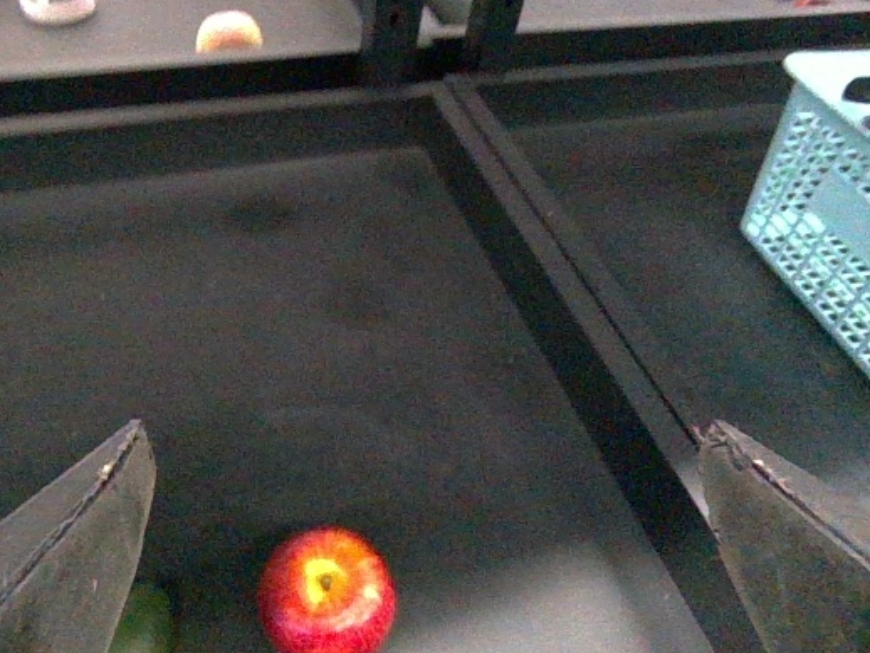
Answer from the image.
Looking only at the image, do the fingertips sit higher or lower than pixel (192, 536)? The fingertips are higher in the image.
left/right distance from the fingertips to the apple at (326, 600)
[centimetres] Probably 2.6 cm to the left.
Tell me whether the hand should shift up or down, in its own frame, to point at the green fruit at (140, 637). Move the gripper down.
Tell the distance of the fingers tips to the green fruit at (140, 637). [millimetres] Looks like 328 mm.
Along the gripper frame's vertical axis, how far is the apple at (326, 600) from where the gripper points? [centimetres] Move 26.4 cm down.
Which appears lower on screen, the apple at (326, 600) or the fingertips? The apple at (326, 600) is lower in the image.
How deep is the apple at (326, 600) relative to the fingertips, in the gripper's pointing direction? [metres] 0.156 m forward.
